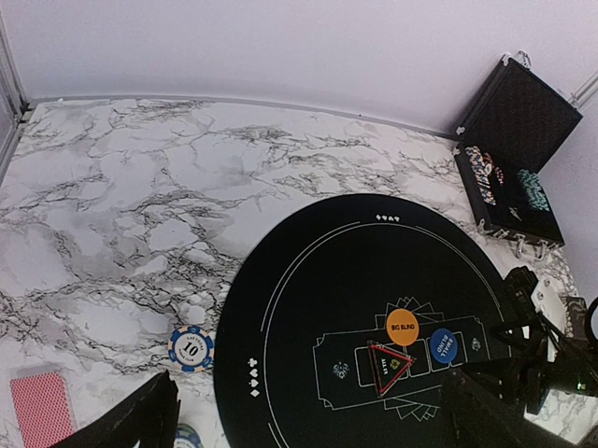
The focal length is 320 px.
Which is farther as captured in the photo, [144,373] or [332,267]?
[332,267]

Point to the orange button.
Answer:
(405,328)

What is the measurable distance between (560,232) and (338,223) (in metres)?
0.577

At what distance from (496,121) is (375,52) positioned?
30.5 cm

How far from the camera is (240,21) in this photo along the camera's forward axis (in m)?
0.377

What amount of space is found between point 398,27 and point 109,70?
0.464m

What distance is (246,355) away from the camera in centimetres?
30.5

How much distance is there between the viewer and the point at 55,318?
25.5 centimetres

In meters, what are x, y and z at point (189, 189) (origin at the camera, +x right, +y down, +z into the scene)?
(-0.147, -0.051, 0.380)

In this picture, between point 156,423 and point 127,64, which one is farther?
point 127,64

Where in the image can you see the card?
[43,406]

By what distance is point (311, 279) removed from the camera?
0.370 metres

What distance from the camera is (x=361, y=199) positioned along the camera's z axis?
456mm

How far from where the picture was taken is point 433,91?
0.540 meters

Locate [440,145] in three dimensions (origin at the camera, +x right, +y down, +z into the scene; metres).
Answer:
(0.286, -0.180, 0.609)

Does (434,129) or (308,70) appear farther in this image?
(434,129)

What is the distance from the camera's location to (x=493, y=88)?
0.491 meters

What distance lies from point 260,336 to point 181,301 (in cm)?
9.2

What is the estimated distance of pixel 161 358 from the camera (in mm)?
278

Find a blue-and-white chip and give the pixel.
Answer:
[191, 348]
